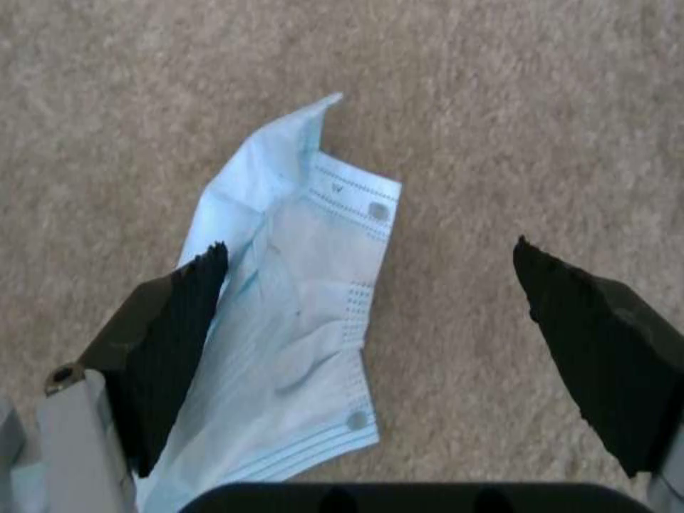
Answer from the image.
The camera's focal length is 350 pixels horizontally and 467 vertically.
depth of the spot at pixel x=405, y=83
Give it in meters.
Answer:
0.138 meters
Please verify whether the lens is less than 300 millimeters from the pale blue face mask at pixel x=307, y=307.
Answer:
Yes
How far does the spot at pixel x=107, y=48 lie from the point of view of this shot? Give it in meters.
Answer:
0.135 meters
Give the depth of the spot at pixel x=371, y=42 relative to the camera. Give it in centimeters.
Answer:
13.7 centimeters
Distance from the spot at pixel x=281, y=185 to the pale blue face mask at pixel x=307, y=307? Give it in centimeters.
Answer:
3.7 centimeters
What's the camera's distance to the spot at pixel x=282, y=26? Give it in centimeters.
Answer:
13.7 centimeters
